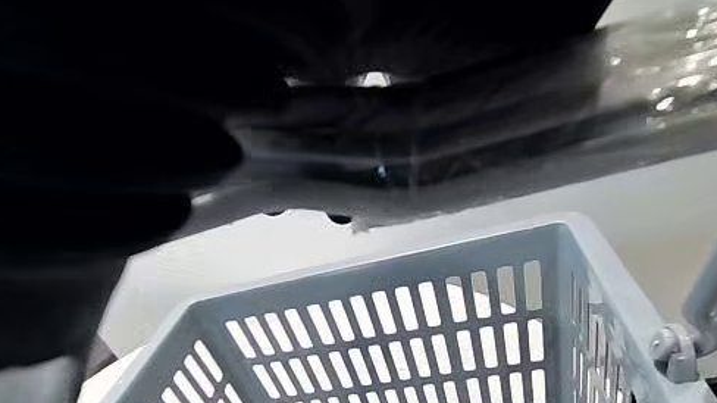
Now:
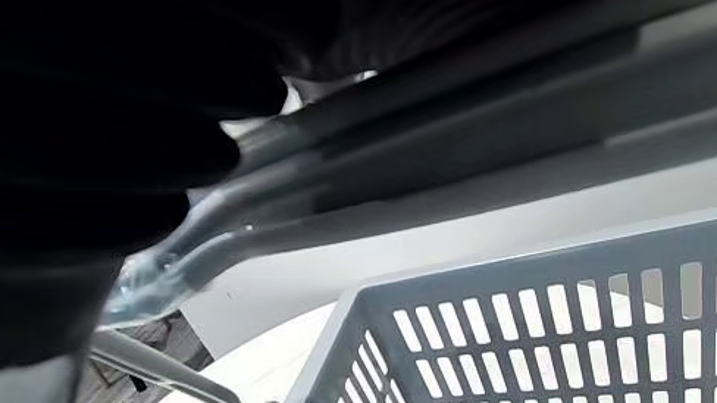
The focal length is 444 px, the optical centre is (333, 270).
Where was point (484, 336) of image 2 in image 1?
[308, 341]
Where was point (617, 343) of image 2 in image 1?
[410, 343]
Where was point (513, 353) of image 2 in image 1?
[333, 355]
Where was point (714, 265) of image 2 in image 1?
[469, 278]
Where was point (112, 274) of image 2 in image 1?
on the gripper
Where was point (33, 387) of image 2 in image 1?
on the gripper
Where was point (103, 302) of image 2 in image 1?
on the gripper
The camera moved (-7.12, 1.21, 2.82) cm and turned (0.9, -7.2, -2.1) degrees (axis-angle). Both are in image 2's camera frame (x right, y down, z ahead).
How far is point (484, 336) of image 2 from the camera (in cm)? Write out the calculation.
Match in image 1: (308, 341)
Lens distortion: small
Corrected for the turn = (308, 341) rotated by (-0.9, 7.2, 2.1) degrees = (361, 348)
Parallax in x = 361 − 484 = -123 px
Pixels from centre = 361 − 333 = 28 px
Depth = (focal length × move right − pixels from centre × move ahead) ÷ parallax = (444 × (-7.12) − 28 × 2.82) ÷ (-123) = (-3161.28 − 78.96) ÷ (-123) = -3240.24 ÷ (-123) = 26.3 cm
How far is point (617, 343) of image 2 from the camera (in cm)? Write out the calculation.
Match in image 1: (410, 343)
Lens distortion: small
Corrected for the turn = (410, 343) rotated by (-0.9, 7.2, 2.1) degrees = (466, 356)
Parallax in x = 466 − 617 = -151 px
Pixels from centre = 466 − 333 = 133 px
Depth = (focal length × move right − pixels from centre × move ahead) ÷ parallax = (444 × (-7.12) − 133 × 2.82) ÷ (-151) = (-3161.28 − 375.06) ÷ (-151) = -3536.34 ÷ (-151) = 23.4 cm
